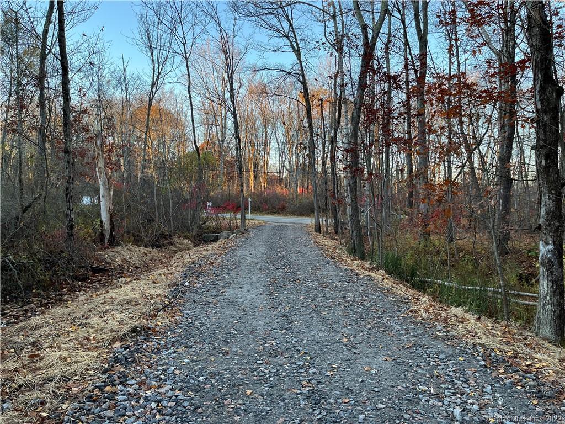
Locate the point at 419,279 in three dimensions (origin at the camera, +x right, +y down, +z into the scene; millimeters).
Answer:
(2943, 1451, 7434)

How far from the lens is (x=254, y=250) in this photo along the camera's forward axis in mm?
10789

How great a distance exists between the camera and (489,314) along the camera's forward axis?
18.9 feet

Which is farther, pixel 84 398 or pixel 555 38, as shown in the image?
pixel 555 38

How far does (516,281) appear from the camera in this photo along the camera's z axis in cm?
831

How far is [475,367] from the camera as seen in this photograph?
3.30 metres

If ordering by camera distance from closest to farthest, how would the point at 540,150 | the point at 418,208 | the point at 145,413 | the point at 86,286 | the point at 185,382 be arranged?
the point at 145,413, the point at 185,382, the point at 540,150, the point at 86,286, the point at 418,208

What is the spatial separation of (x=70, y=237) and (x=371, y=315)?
22.1 feet

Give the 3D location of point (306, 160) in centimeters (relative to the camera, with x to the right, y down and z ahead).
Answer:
(236, -502, 3403)

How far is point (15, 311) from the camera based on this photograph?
6023 millimetres

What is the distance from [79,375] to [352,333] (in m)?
2.92

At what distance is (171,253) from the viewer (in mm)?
12445

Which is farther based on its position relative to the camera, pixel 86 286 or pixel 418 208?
pixel 418 208

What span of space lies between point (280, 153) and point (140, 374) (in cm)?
3510

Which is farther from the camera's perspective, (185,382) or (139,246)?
(139,246)

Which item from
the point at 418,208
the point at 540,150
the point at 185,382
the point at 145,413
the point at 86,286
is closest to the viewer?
the point at 145,413

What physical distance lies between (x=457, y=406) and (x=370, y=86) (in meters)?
7.28

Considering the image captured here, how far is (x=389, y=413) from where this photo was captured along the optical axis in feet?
8.61

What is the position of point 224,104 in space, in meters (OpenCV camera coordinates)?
(-3.00, -5.53, 17.83)

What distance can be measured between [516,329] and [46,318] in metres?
6.39

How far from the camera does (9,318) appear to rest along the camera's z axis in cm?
567

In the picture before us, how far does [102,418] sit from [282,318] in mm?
2636

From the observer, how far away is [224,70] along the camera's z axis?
18.2 metres
